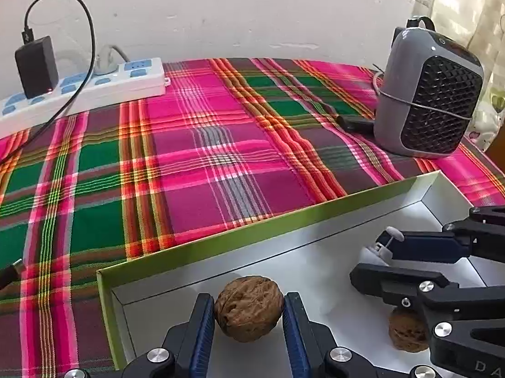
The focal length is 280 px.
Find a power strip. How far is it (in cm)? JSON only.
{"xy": [142, 78], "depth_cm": 25.7}
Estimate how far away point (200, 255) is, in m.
0.13
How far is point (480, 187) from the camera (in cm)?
24.9
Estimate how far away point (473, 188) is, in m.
0.24
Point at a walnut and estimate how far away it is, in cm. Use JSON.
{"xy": [248, 306], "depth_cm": 10.8}
